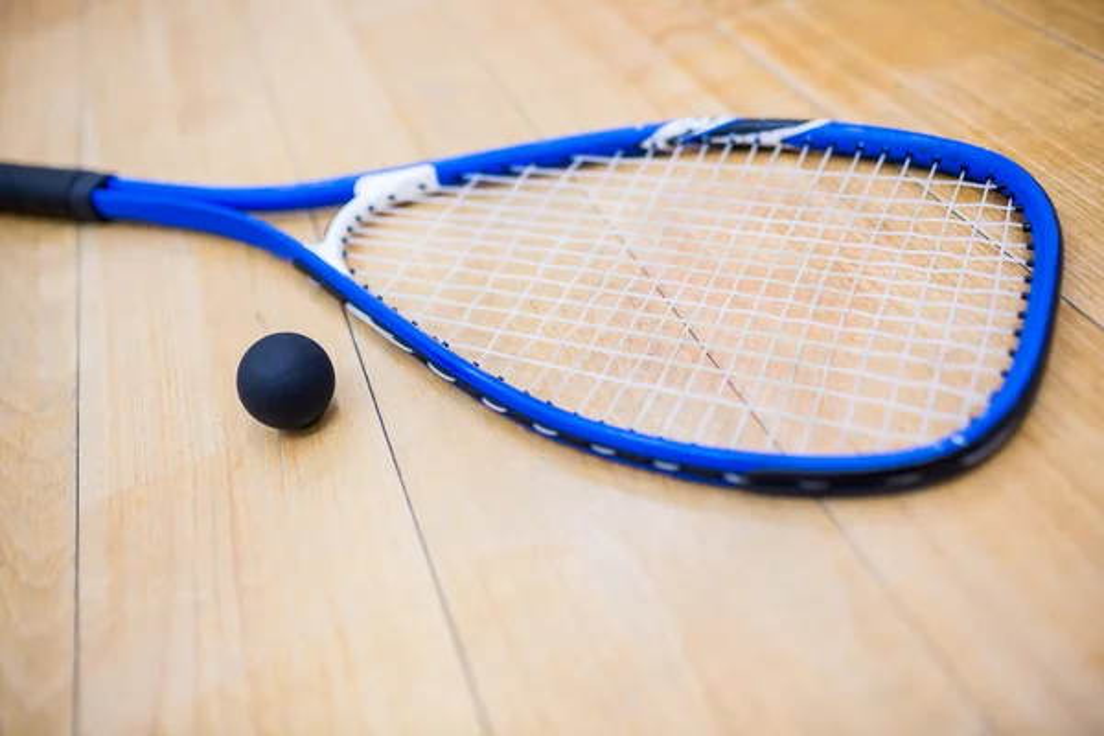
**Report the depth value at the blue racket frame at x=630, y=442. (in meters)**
~0.501m.

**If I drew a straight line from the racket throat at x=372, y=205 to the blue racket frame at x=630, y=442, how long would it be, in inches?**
~8.1in.

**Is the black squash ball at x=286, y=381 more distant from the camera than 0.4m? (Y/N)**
Y.

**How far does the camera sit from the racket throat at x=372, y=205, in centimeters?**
~63.1cm.

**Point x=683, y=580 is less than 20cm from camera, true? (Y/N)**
N.

